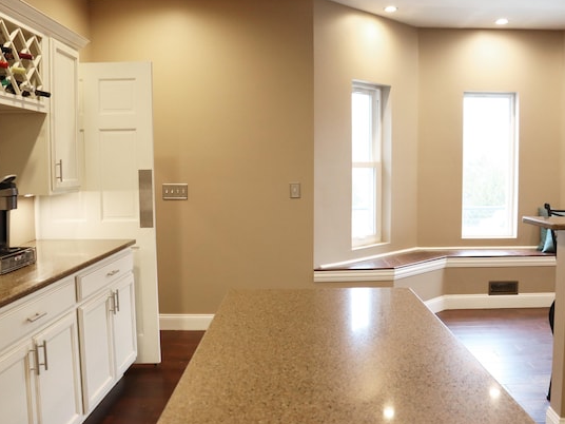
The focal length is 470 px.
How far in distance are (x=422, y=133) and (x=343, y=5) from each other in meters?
1.49

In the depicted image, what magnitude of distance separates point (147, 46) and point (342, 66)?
161cm

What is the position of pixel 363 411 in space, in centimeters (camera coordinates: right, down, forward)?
(14, 35, 81)

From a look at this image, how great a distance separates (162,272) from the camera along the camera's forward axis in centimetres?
388

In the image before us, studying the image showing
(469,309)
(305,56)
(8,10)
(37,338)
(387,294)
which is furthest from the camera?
(469,309)

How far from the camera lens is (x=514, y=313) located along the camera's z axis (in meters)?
4.36

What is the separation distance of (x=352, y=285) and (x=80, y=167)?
7.45ft

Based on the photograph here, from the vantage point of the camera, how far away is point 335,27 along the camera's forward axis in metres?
3.96

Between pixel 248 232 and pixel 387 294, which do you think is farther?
pixel 248 232

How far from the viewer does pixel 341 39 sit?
13.1ft

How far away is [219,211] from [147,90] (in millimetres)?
1201

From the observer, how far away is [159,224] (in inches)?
152

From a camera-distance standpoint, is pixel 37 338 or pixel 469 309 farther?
pixel 469 309

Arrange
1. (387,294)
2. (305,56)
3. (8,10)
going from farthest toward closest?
(305,56)
(8,10)
(387,294)

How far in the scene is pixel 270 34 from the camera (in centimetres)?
378

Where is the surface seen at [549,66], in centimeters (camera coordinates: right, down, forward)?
(272, -147, 476)

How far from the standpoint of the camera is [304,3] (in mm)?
3761

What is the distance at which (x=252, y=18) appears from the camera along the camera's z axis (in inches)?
149

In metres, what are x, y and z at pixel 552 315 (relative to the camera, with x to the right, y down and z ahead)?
(1.53, 0.59, 2.64)

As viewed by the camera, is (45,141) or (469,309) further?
(469,309)

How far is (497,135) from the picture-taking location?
486 cm

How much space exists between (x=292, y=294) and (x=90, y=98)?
7.10ft

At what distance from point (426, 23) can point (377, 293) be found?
12.4ft
